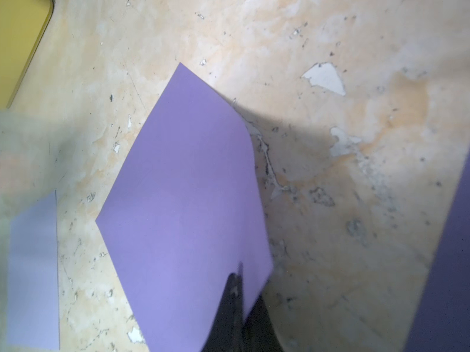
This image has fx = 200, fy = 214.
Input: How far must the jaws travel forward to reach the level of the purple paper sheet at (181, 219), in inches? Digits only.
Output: 1.2
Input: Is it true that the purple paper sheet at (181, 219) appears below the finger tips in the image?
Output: no
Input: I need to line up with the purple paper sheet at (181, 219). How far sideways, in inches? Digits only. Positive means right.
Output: -1.3
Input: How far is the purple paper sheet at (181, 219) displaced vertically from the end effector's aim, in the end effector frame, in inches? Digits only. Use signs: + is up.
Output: +0.4
